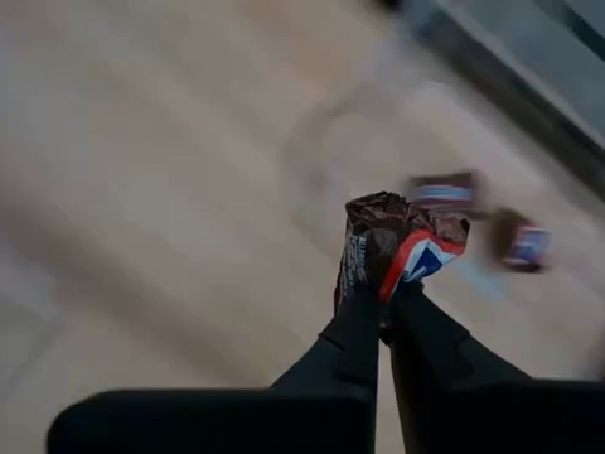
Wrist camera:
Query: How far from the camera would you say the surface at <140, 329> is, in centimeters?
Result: 24.9 cm
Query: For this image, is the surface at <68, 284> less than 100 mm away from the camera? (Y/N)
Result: N
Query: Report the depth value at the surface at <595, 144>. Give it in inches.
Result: 10.8 in
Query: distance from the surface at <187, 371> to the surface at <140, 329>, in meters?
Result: 0.037 m
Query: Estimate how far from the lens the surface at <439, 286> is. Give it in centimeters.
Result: 26.4 cm
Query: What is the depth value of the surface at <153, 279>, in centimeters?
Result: 25.3 cm
